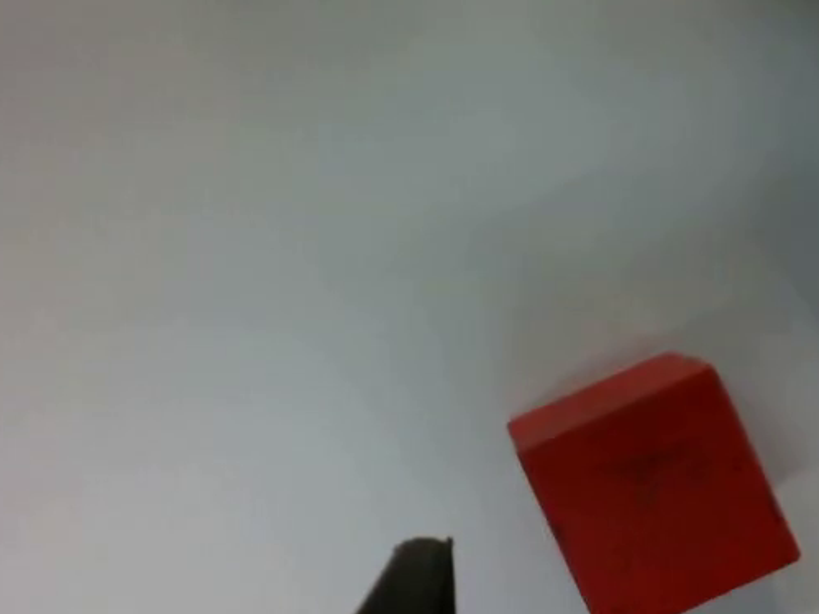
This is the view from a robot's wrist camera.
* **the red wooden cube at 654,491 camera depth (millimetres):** 220
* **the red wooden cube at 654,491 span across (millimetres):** 48
